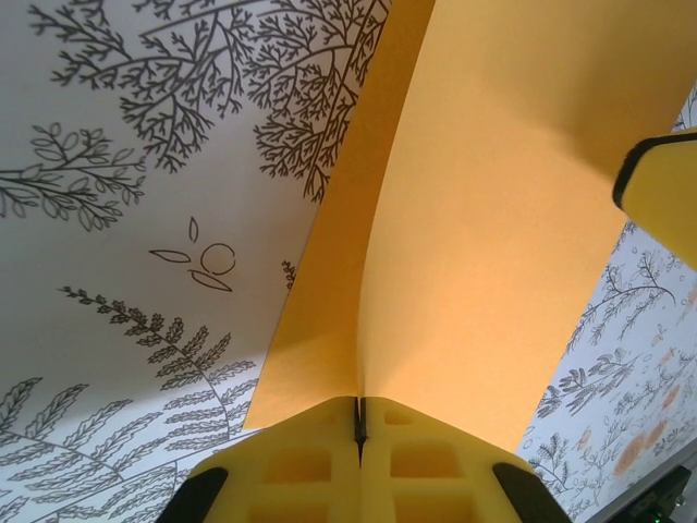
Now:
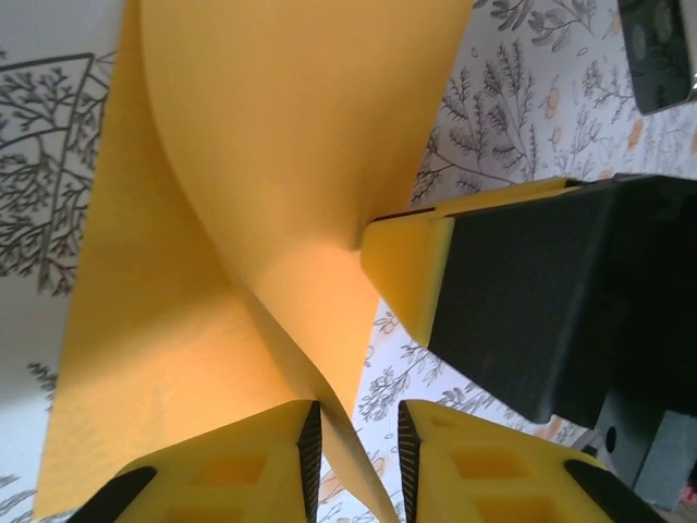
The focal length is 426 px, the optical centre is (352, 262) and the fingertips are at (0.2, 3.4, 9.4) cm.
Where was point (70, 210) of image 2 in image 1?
[339, 123]
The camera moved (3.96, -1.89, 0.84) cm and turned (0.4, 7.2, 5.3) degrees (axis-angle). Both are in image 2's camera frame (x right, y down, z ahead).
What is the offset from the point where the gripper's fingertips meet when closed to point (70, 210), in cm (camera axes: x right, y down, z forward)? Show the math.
In image 1: (339, 123)
Lens distortion: small
With the camera's turn undone = (339, 123) rotated by (-0.4, -7.2, -5.3) degrees = (272, 129)
Shift in x = 272 - 70 = 202 px
Pixels from centre = 272 - 352 = -80 px
Depth = (focal length × move right - pixels from centre × move ahead) / shift = (426 × 3.96 - (-80) × 0.84) / 202 = (1686.96 - (-67.2)) / 202 = 1754.16 / 202 = 8.7 cm
Right of the camera = (x - centre x) × depth / focal length = (70 - 352) × 8.7 / 426 = -5.8 cm
Down from the camera = (y - centre y) × depth / focal length = (210 - 262) × 8.7 / 426 = -1.1 cm
Offset = (right, down, depth) - fingertips = (-5.8, -1.1, 8.7) - (0.2, 3.4, 9.4) = (-6.0, -4.5, -0.7) cm
Would closing now pinch that exact spot? no
